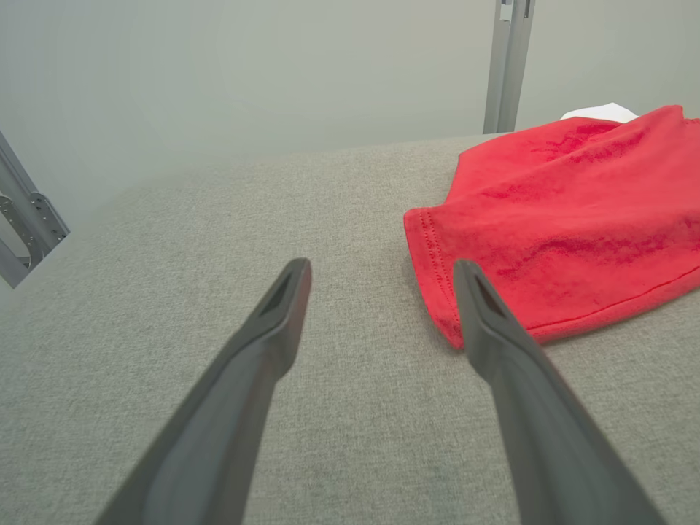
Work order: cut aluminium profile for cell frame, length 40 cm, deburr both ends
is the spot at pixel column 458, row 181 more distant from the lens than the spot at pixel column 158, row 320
yes

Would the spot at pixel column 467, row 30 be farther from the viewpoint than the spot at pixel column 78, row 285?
yes

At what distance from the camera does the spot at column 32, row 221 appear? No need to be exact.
80 centimetres, roughly.

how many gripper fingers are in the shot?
Two

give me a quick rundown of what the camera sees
A piece of red fabric lies loosely on a grey textured surface, toward the right. Two dark gripper fingers reach in from the bottom edge. Behind the surface there's a pale backdrop with a metal post, and more metal framing shows at the left edge.

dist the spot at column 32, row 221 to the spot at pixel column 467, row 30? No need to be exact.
Approximately 100 centimetres.

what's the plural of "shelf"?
Shelves

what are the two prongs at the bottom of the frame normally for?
Gripping and picking up objects

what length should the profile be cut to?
40 cm

